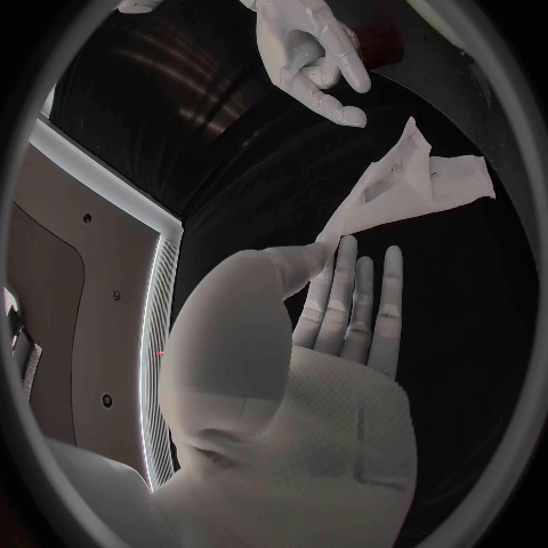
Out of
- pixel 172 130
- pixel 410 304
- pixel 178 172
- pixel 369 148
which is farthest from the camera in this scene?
pixel 178 172

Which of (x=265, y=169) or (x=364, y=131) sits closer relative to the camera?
(x=364, y=131)

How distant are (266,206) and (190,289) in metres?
0.721

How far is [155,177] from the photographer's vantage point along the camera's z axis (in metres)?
1.012

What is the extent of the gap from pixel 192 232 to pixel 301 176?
1.010 meters

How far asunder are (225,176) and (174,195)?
0.563 m

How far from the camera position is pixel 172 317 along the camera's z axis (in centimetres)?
109.5

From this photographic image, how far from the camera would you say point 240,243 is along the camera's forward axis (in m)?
0.815

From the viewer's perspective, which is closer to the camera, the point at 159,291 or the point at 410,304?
the point at 410,304

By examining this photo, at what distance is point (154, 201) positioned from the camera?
1.153m

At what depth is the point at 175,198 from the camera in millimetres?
1206

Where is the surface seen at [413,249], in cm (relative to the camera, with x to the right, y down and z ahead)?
(42.8, -6.5, 36.4)

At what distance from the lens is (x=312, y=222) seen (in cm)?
60.3

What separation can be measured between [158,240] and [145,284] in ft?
1.150

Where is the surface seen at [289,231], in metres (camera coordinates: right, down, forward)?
(0.061, -0.152, 0.656)

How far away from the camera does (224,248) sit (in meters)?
0.890

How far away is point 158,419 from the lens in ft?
2.531
